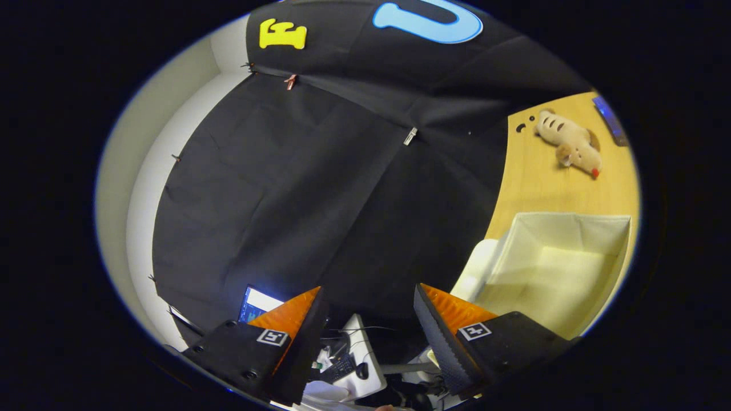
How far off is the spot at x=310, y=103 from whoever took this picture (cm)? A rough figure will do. Roughly 88 centimetres
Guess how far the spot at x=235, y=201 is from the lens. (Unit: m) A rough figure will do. Roughly 0.75 metres
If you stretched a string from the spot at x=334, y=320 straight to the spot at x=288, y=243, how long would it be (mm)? Roughly 490 millimetres
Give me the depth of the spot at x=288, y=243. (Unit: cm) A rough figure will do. Roughly 76 centimetres
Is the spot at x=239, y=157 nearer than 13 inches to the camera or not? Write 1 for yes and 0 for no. 0
